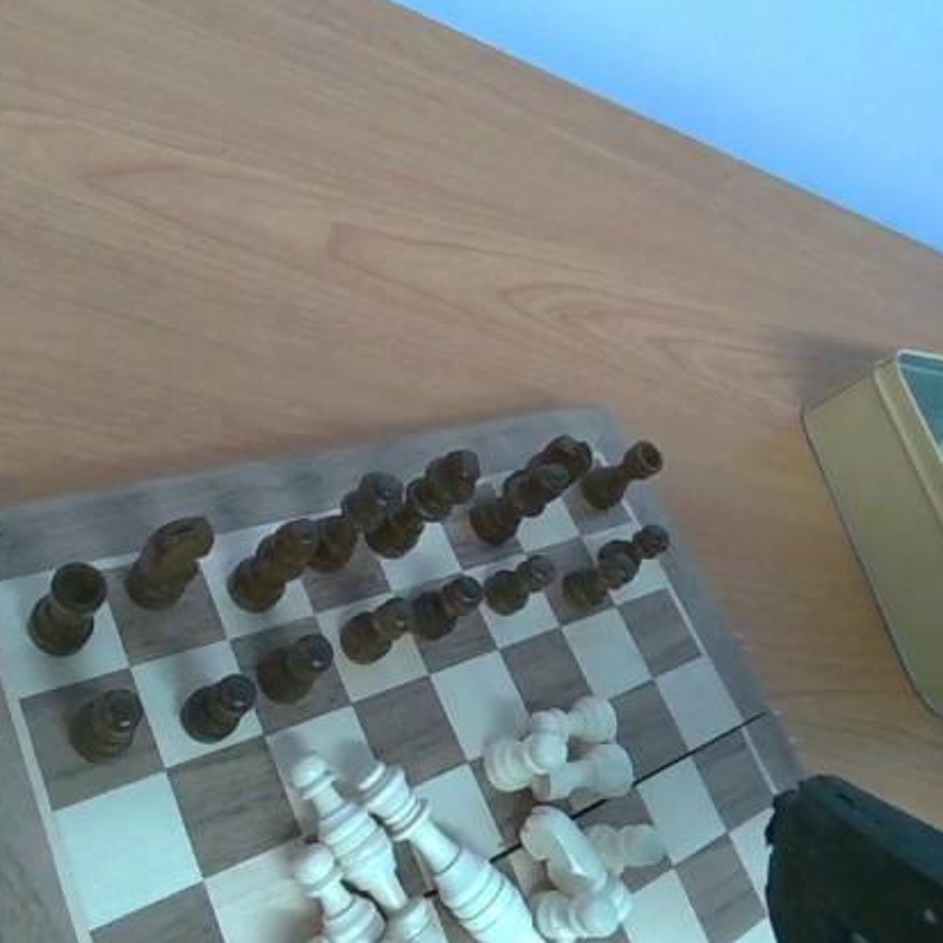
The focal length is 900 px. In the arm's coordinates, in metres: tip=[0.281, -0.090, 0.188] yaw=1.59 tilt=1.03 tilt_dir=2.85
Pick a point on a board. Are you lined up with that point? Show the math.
Board: pixel (144, 916)
Spot straight below the gripper: (75, 936)
Offset right in the picture ≈ 0.016 m
Offset up in the picture ≈ 0.006 m
Picture right, in the arm's axes = (cos(yaw), sin(yaw)) = (cos(1.59), sin(1.59)) = (-0.019, 1.000)
Picture up, in the arm's axes = (-sin(yaw), cos(yaw)) = (-1.000, -0.019)
Move = offset right × picture right + offset up × picture up = 0.016 × (-0.019, 1.000) + 0.006 × (-1.000, -0.019) = (-0.006, 0.016) m
New position = tip + move = (0.281, -0.090) + (-0.006, 0.016) = (0.275, -0.074) m
Distance to move = √((-0.006)² + 0.016²) = 0.017 m
Lined up (within 0.02 m)? 0.017 < 0.02, so yes
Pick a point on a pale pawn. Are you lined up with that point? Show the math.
Pale pawn: pixel (514, 759)
Spot straight below the gripper: (75, 936)
Offset right in the picture ≈ 0.123 m
Offset up in the picture ≈ 0.054 m
Picture right, in the arm's axes = (cos(yaw), sin(yaw)) = (cos(1.59), sin(1.59)) = (-0.019, 1.000)
Picture up, in the arm's axes = (-sin(yaw), cos(yaw)) = (-1.000, -0.019)
Move = offset right × picture right + offset up × picture up = 0.123 × (-0.019, 1.000) + 0.054 × (-1.000, -0.019) = (-0.056, 0.122) m
New position = tip + move = (0.281, -0.090) + (-0.056, 0.122) = (0.225, 0.032) m
Distance to move = √((-0.056)² + 0.122²) = 0.134 m
Lined up (within 0.02 m)? 0.134 ≥ 0.02, so no
